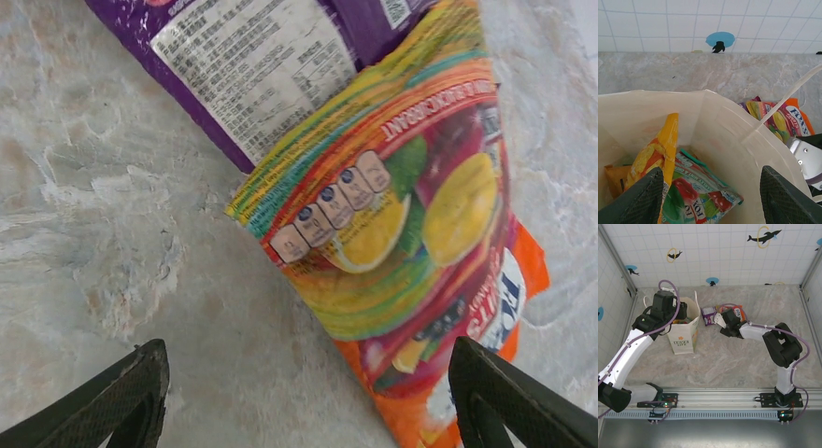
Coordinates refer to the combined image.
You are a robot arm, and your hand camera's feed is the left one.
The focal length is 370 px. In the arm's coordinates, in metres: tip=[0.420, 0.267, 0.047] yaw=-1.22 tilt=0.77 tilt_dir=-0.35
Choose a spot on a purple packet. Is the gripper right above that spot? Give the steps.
Purple packet: at (271, 56)
Where the gripper would land: (251, 333)
Error right in the image ≈ -0.007 m, after correcting for the viewing angle (in raw pixels, the point is right of the landing spot)
Error up in the image ≈ 0.086 m
Image right, in the arm's axes = (cos(yaw), sin(yaw)) = (cos(-1.22), sin(-1.22)) = (0.344, -0.939)
Image up, in the arm's axes = (-sin(yaw), cos(yaw)) = (0.939, 0.344)
Move = error right · image right + error up · image up = -0.007 · (0.344, -0.939) + 0.086 · (0.939, 0.344) = (0.078, 0.036) m
Goal = tip + move = (0.420, 0.267) + (0.078, 0.036) = (0.498, 0.303) m
Distance to move = √(0.078² + 0.036²) = 0.086 m
Lined up (within 0.02 m)? 0.086 ≥ 0.02, so no
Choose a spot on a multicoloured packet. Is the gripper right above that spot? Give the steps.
Multicoloured packet: at (392, 215)
Where the gripper would land: (251, 333)
Error right in the image ≈ 0.028 m
Error up in the image ≈ 0.038 m
Image right, in the arm's axes = (cos(yaw), sin(yaw)) = (cos(-1.22), sin(-1.22)) = (0.344, -0.939)
Image up, in the arm's axes = (-sin(yaw), cos(yaw)) = (0.939, 0.344)
Move = error right · image right + error up · image up = 0.028 · (0.344, -0.939) + 0.038 · (0.939, 0.344) = (0.045, -0.013) m
Goal = tip + move = (0.420, 0.267) + (0.045, -0.013) = (0.465, 0.254) m
Distance to move = √(0.045² + (-0.013)²) = 0.047 m
Lined up (within 0.02 m)? 0.047 ≥ 0.02, so no
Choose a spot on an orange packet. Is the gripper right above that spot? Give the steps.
Orange packet: at (518, 280)
Where the gripper would land: (251, 333)
Error right in the image ≈ 0.146 m
Error up in the image ≈ 0.014 m
Image right, in the arm's axes = (cos(yaw), sin(yaw)) = (cos(-1.22), sin(-1.22)) = (0.344, -0.939)
Image up, in the arm's axes = (-sin(yaw), cos(yaw)) = (0.939, 0.344)
Move = error right · image right + error up · image up = 0.146 · (0.344, -0.939) + 0.014 · (0.939, 0.344) = (0.063, -0.132) m
Goal = tip + move = (0.420, 0.267) + (0.063, -0.132) = (0.483, 0.135) m
Distance to move = √(0.063² + (-0.132)²) = 0.146 m
Lined up (within 0.02 m)? 0.146 ≥ 0.02, so no
